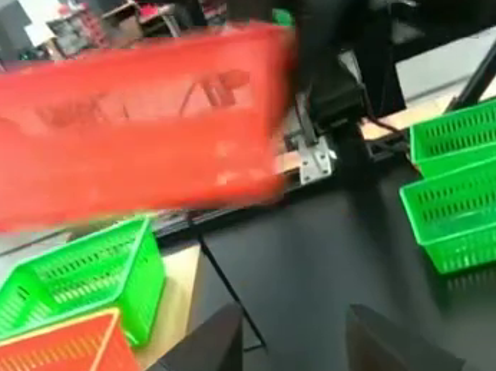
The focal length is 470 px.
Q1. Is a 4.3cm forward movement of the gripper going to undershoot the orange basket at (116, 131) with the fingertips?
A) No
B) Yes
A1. B)

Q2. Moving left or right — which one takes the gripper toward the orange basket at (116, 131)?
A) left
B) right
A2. A)

